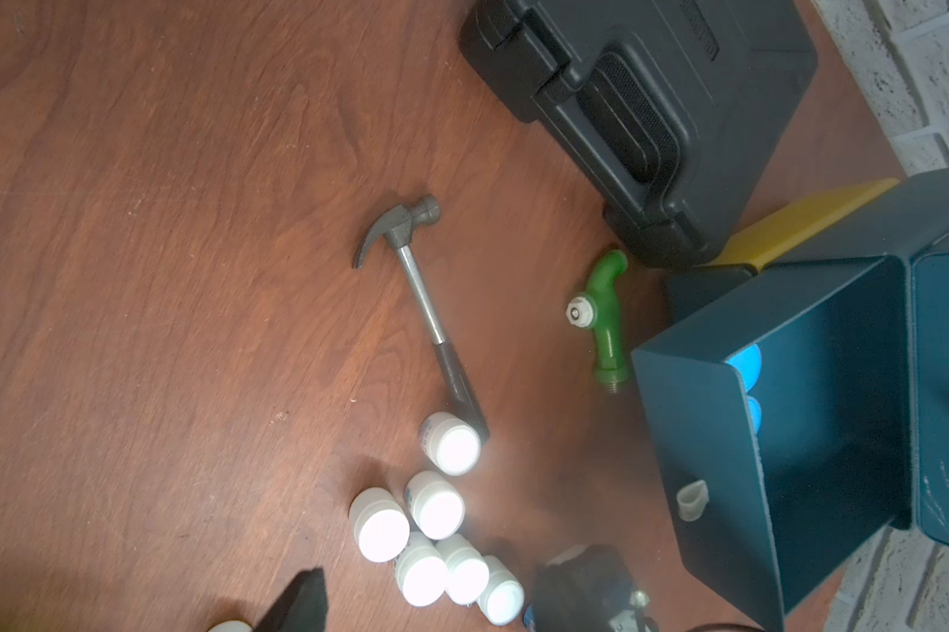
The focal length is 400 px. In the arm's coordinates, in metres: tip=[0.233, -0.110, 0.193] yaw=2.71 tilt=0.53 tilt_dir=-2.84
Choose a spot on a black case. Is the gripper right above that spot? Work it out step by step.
Black case: at (663, 77)
Spot straight below the gripper: (322, 398)
Offset right in the image ≈ 0.210 m
Offset up in the image ≈ 0.192 m
Image right, in the arm's axes = (cos(yaw), sin(yaw)) = (cos(2.71), sin(2.71)) = (-0.908, 0.418)
Image up, in the arm's axes = (-sin(yaw), cos(yaw)) = (-0.418, -0.908)
Move = offset right · image right + offset up · image up = 0.210 · (-0.908, 0.418) + 0.192 · (-0.418, -0.908) = (-0.271, -0.087) m
New position = tip + move = (0.233, -0.110) + (-0.271, -0.087) = (-0.038, -0.197) m
Distance to move = √((-0.271)² + (-0.087)²) = 0.285 m
Lined up (within 0.02 m)? 0.285 ≥ 0.02, so no
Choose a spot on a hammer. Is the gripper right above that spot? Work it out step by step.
Hammer: at (396, 224)
Spot straight below the gripper: (322, 398)
Offset right in the image ≈ 0.047 m
Offset up in the image ≈ 0.105 m
Image right, in the arm's axes = (cos(yaw), sin(yaw)) = (cos(2.71), sin(2.71)) = (-0.908, 0.418)
Image up, in the arm's axes = (-sin(yaw), cos(yaw)) = (-0.418, -0.908)
Move = offset right · image right + offset up · image up = 0.047 · (-0.908, 0.418) + 0.105 · (-0.418, -0.908) = (-0.087, -0.076) m
New position = tip + move = (0.233, -0.110) + (-0.087, -0.076) = (0.146, -0.186) m
Distance to move = √((-0.087)² + (-0.076)²) = 0.116 m
Lined up (within 0.02 m)? 0.116 ≥ 0.02, so no
